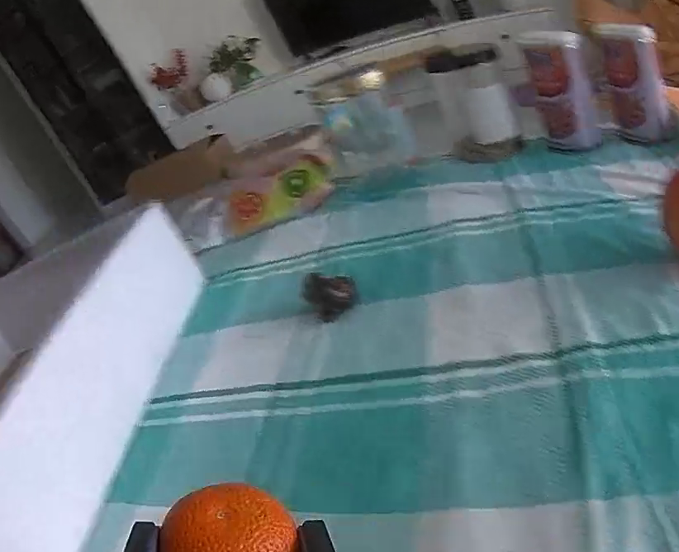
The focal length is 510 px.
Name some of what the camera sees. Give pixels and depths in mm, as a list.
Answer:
- small dark fruit (330,293): 358 mm

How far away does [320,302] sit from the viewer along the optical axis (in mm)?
361

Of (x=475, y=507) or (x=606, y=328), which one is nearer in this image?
(x=475, y=507)

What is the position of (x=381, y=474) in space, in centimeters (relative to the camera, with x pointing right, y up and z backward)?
(2.3, -9.7, -23.9)

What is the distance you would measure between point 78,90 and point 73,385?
10.620 feet

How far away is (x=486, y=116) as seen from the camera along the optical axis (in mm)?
493

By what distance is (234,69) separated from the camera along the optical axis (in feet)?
9.181

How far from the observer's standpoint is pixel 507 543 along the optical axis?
186 mm

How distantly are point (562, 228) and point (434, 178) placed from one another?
17.0 centimetres

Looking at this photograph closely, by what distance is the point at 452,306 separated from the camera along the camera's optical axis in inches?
13.19

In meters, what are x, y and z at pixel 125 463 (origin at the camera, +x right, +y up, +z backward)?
(-0.146, -0.126, -0.308)

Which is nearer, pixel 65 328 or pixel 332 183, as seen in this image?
pixel 65 328

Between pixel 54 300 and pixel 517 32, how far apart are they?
2.590 m

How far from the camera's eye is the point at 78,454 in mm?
275

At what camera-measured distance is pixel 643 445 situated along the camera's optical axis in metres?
0.202

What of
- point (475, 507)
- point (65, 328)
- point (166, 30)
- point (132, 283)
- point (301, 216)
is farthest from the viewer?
point (166, 30)

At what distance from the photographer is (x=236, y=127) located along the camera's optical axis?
9.502ft

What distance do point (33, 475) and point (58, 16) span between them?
3323 millimetres
